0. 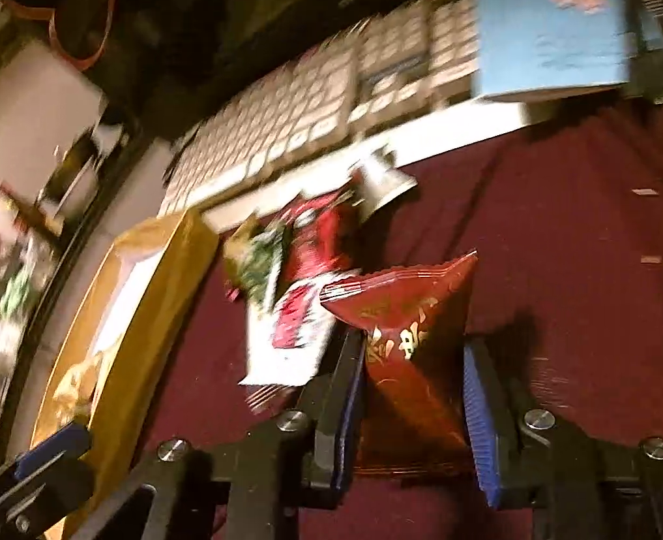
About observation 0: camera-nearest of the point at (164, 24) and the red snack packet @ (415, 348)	red snack packet @ (415, 348)
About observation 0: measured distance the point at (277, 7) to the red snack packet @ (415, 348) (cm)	35.0
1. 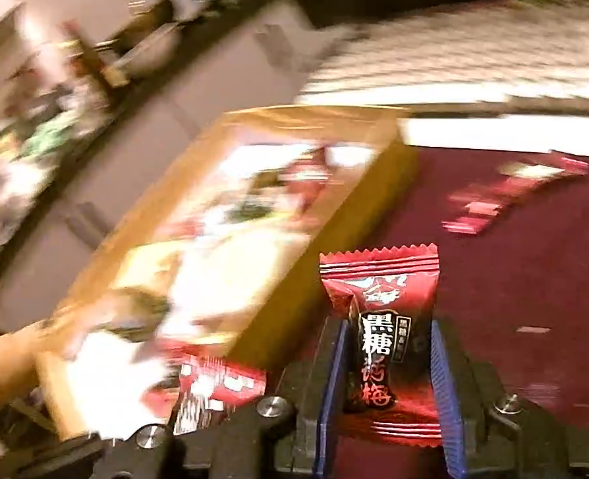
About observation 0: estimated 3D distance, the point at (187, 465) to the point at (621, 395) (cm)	11.9
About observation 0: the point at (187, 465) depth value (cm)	7.2
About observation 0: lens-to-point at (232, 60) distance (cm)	38.4
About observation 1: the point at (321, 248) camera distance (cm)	23.6
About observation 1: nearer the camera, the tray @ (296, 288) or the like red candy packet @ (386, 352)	like red candy packet
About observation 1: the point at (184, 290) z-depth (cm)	31.2
